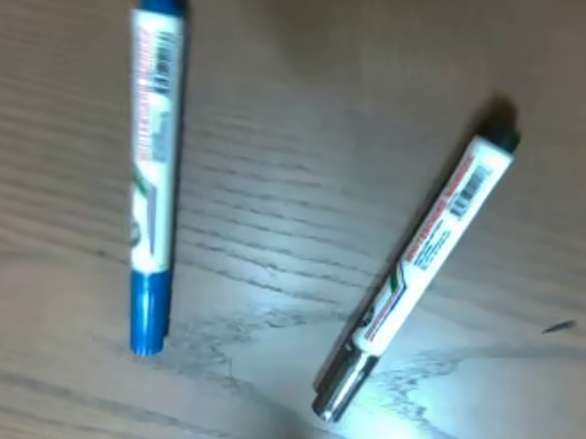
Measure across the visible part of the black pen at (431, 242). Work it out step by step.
Actual size: about 14.6 cm
Edges: (320, 417), (512, 118)
Size in the image = sqrt((512 - 320)^2 + (417 - 118)^2) = 355 px
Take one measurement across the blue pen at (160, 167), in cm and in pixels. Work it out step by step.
Actual size: about 1.6 cm
Edges: (134, 166), (178, 168)
Size in the image = sqrt((178 - 134)^2 + (168 - 166)^2) = 44 px
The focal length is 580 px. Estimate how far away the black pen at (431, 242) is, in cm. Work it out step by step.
Depth = focal length * actual size / size in the image = 580 * 14.6 / 355 = 23.9 cm
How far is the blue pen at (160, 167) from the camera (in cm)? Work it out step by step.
Depth = focal length * actual size / size in the image = 580 * 1.6 / 44 = 21.1 cm
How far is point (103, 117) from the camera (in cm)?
21.7
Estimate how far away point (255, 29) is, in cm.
20.1
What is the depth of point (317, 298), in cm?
24.1
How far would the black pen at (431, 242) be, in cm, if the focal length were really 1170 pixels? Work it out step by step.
Depth = focal length * actual size / size in the image = 1170 * 14.6 / 355 = 48.1 cm
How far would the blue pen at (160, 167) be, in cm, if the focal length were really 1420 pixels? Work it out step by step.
Depth = focal length * actual size / size in the image = 1420 * 1.6 / 44 = 51.6 cm
